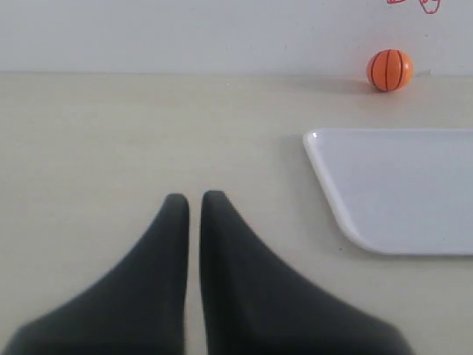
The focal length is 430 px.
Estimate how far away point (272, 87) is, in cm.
66.7
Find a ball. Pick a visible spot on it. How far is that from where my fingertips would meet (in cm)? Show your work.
Where the fingertips would meet: at (200, 243), depth ≈ 12.0 cm
Ball: at (389, 69), depth ≈ 63.2 cm
Forward = object depth − fingertip depth = 63.2 − 12.0 = 51.2 cm
Right of the fingertips ≈ 28.0 cm
Down from the fingertips ≈ -11.6 cm
Distance = √(forward² + right² + down²) = √(51.2² + 28.0² + (-11.6)²) = 59.5 cm
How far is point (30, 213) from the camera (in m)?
0.413
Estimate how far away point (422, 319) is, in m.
0.319
